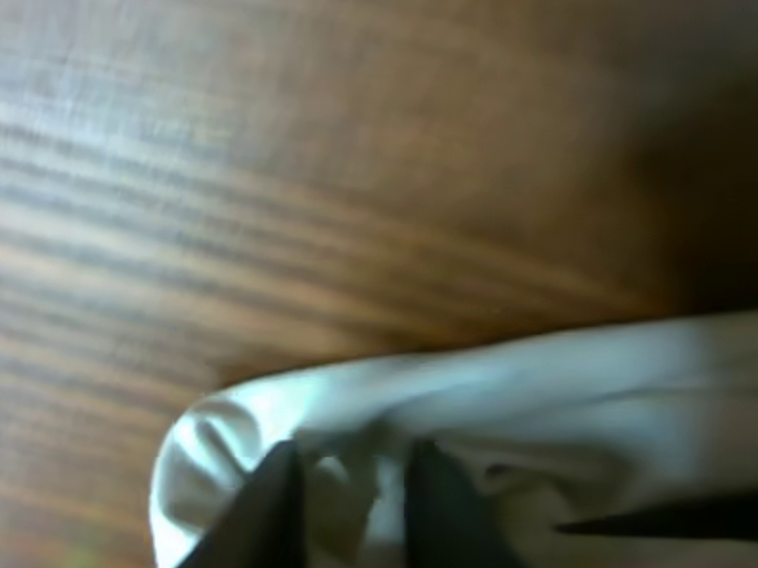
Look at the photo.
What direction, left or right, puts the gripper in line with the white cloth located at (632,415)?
right
